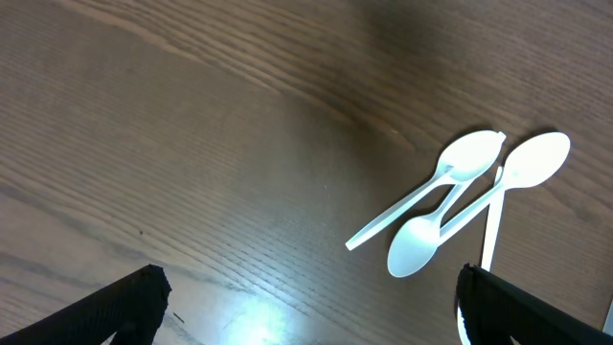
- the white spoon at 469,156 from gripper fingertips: 25.0 cm
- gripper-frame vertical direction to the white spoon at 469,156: down
